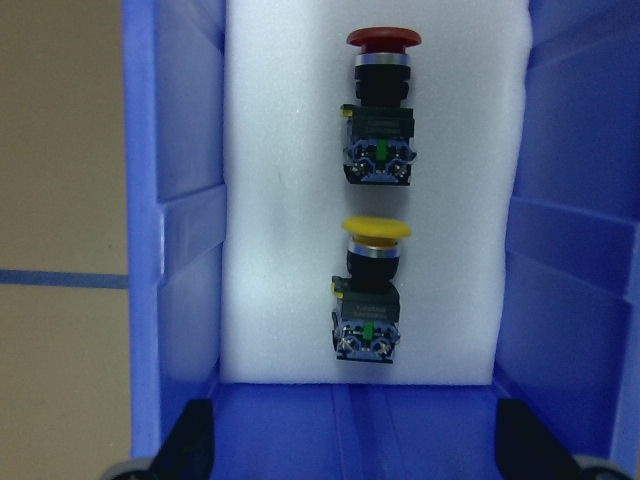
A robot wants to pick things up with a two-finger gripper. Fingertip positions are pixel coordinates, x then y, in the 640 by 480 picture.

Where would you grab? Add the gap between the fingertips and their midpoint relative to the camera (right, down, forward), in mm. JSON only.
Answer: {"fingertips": [[319, 113], [425, 114]], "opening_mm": 59, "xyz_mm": [28, -70, 256]}

